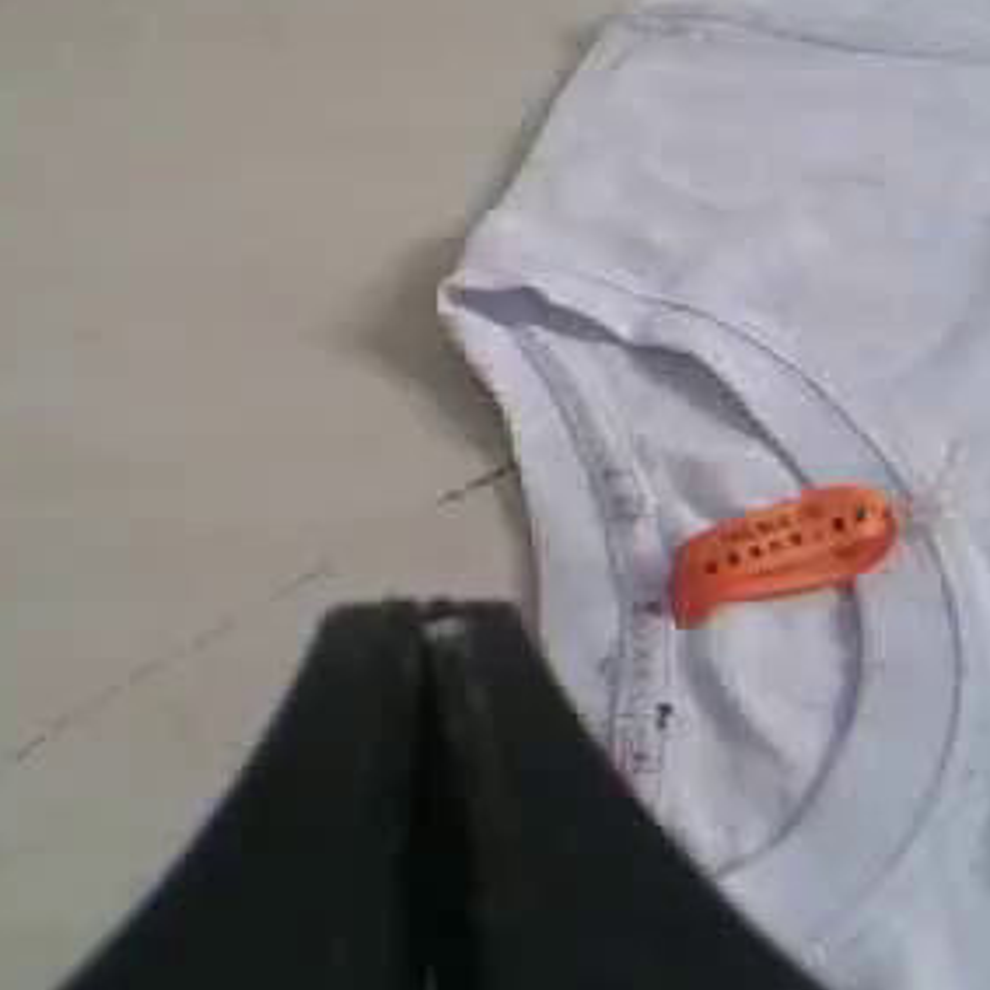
Q: If you traced a finger across the picture starting from its left side, would it hit the collar after the orange neck tag at x=788, y=550?
A: no
Q: Suppose a light puff of air blows the collar slightly toward the camera's right. Do the collar and the orange neck tag at x=788, y=550 end up further apart or closer together?
A: closer together
